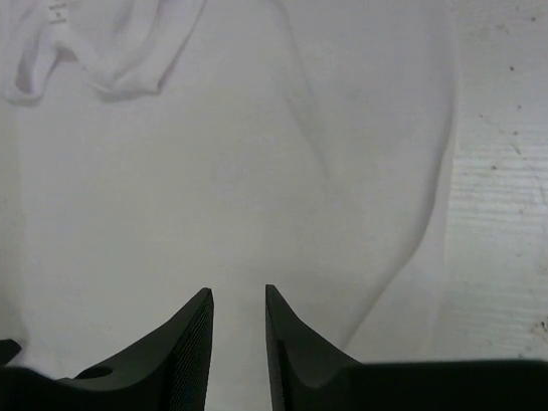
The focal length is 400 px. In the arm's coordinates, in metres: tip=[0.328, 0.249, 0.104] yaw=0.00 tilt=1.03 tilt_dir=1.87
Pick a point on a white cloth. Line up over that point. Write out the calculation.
White cloth: at (125, 42)
Going straight down, the gripper lands at: (309, 290)
Error right in the image ≈ -0.133 m
Error up in the image ≈ 0.183 m
Image right, in the arm's axes = (cos(yaw), sin(yaw)) = (cos(0.00), sin(0.00)) = (1.000, 0.000)
Image up, in the arm's axes = (-sin(yaw), cos(yaw)) = (0.000, 1.000)
Move = error right · image right + error up · image up = -0.133 · (1.000, 0.000) + 0.183 · (0.000, 1.000) = (-0.133, 0.183) m
Target = tip + move = (0.328, 0.249) + (-0.133, 0.183) = (0.195, 0.432) m
Distance to move = √((-0.133)² + 0.183²) = 0.226 m
Lined up before the move (within 0.02 m)? 0.226 ≥ 0.02, so no
